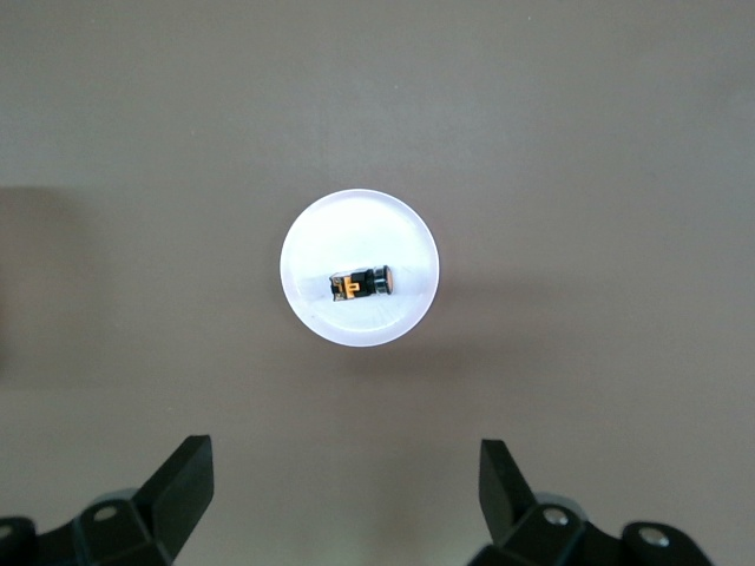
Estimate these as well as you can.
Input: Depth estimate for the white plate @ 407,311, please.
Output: 0.545 metres
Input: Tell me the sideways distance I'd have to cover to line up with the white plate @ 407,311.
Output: Right 0.047 metres
